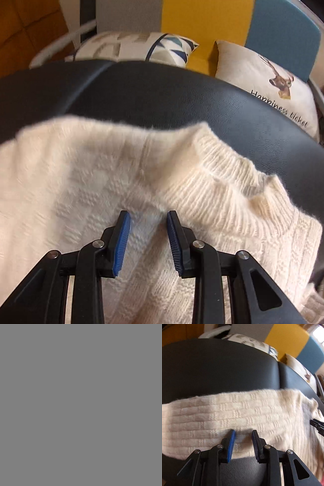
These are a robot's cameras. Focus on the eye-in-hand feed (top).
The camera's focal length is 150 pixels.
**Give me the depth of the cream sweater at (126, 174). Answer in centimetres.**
roughly 14 centimetres

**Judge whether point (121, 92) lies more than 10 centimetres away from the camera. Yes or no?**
yes

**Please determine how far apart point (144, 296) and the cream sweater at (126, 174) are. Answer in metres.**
roughly 0.11 metres

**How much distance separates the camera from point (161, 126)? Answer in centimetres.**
roughly 19 centimetres

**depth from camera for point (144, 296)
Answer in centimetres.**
roughly 9 centimetres

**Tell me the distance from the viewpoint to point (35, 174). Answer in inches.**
roughly 5 inches

